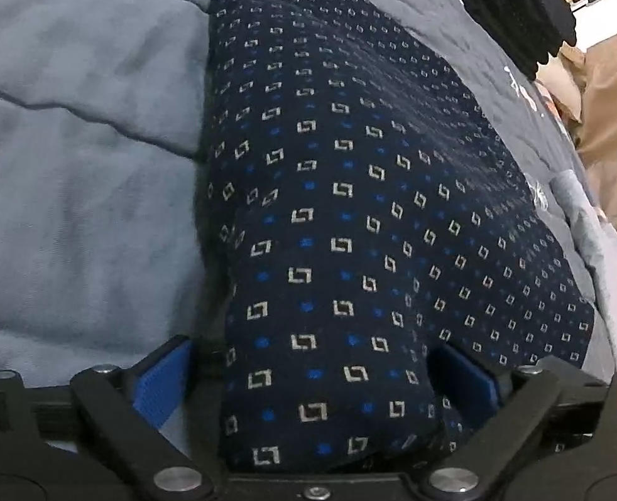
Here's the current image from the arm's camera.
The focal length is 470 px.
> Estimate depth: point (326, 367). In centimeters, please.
10.9 centimeters
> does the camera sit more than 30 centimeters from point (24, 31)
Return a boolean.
False
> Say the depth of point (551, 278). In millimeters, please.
200 millimeters
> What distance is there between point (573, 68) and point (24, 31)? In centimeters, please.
172.2 centimeters
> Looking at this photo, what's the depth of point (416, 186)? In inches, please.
6.2 inches
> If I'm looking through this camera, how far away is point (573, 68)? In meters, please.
1.383 meters
